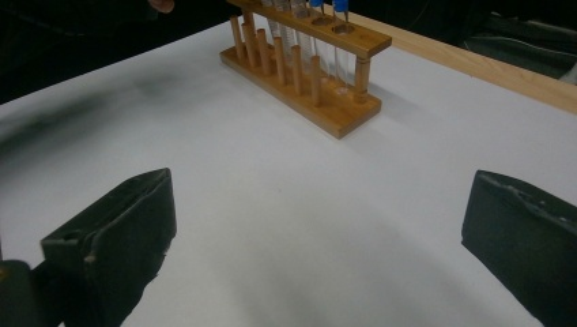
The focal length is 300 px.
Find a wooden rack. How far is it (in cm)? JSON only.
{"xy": [338, 112], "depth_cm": 31.4}
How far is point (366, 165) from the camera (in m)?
0.280
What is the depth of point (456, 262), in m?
0.211
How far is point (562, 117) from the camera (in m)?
0.303
